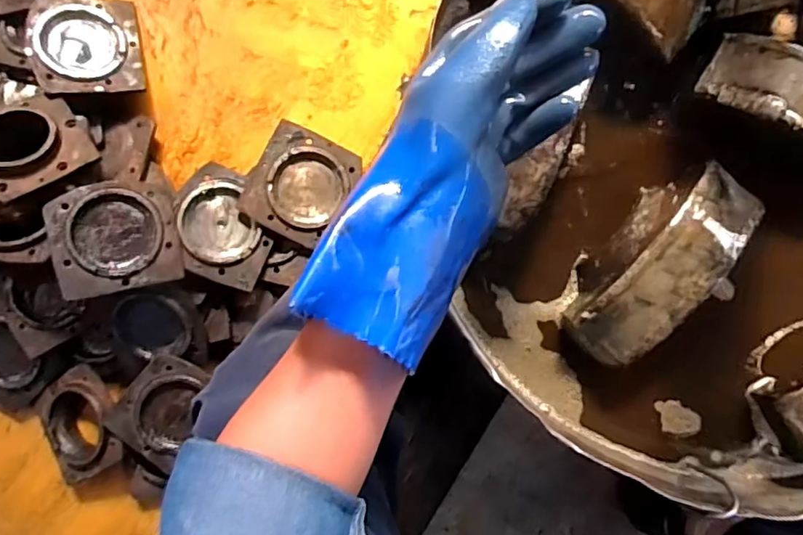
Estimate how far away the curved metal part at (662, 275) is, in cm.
48.0
